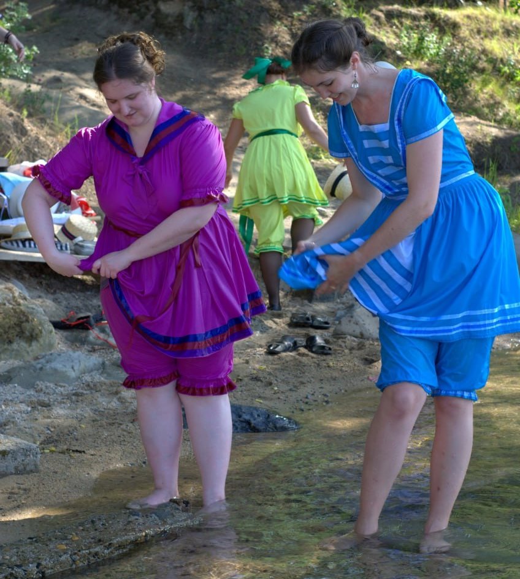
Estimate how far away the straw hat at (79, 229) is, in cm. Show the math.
Edge pixels: (57, 232), (97, 232)
Physical size: about 31.1 cm
Size in pixels = 97 - 57 = 40 px
Focal length: about 890 px
Depth = focal length * physical size / size in pixels = 890 * 31.1 / 40 = 692.0 cm
